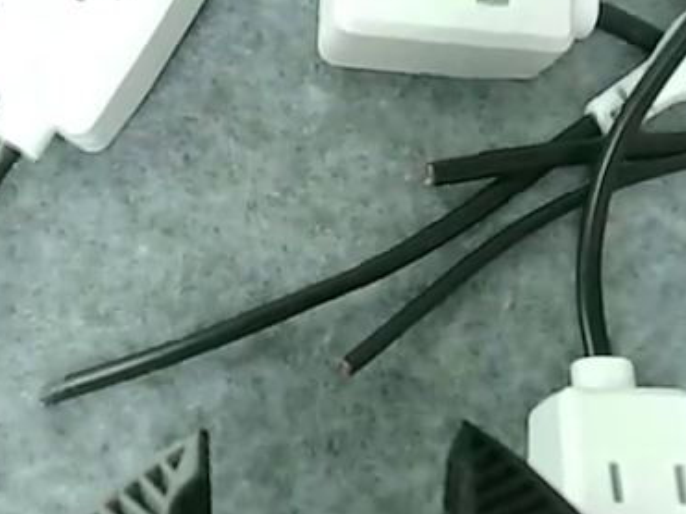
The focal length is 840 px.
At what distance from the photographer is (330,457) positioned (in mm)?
170

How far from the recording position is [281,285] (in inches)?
6.74

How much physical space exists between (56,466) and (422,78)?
0.110 meters

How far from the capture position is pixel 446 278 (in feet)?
0.544

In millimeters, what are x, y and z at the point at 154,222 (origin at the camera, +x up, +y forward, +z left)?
(7, 170, 39)

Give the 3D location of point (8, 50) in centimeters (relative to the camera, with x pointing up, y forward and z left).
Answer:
(3.8, 15.2, 6.1)

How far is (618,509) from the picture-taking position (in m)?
0.146

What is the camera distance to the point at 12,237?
6.54 inches

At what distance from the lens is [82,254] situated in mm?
167

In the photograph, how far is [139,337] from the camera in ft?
0.550

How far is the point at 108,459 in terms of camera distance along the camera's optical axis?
0.165 metres

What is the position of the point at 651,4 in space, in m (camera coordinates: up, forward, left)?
(0.053, 0.188, -0.065)

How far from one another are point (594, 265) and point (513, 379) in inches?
1.11

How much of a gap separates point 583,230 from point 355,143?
49 mm

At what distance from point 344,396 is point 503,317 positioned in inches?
1.46

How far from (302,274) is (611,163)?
64mm

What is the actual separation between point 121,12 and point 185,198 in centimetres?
3.8

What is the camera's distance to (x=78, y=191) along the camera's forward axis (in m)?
0.169
